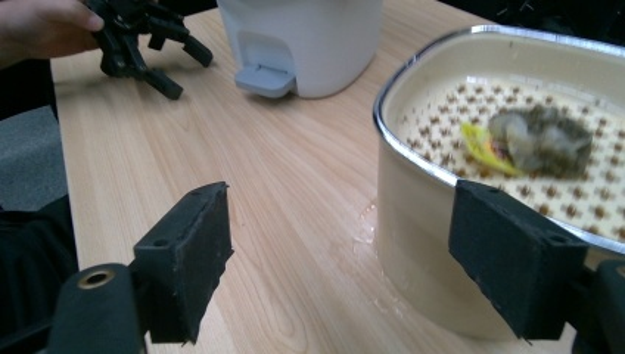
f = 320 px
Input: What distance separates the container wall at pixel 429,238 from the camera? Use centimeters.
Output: 15.9 centimeters
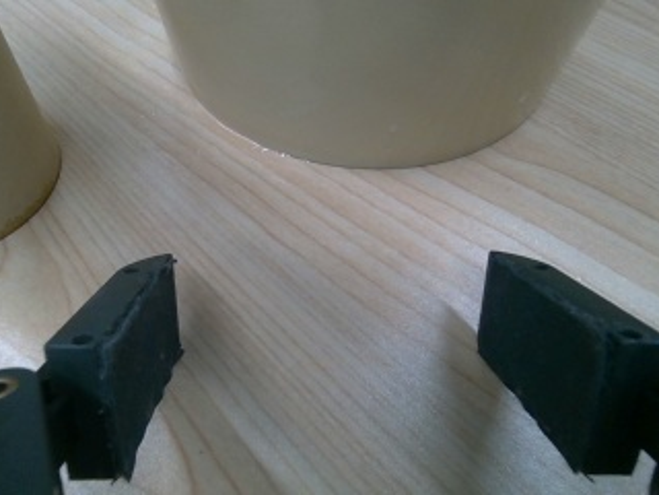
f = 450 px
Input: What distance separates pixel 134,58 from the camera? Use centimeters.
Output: 15.1 centimeters
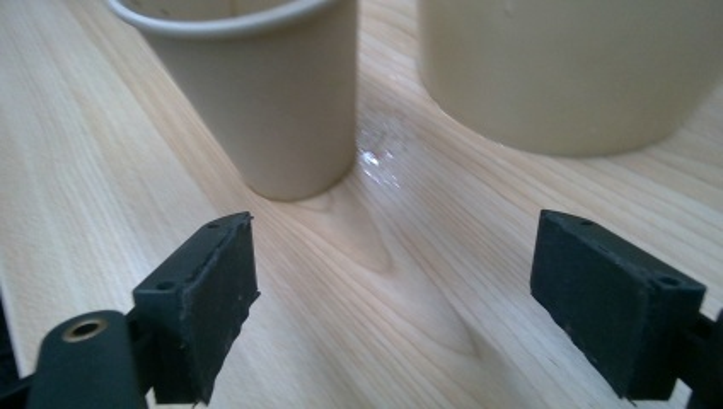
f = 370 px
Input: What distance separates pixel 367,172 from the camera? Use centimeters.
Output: 16.2 centimeters
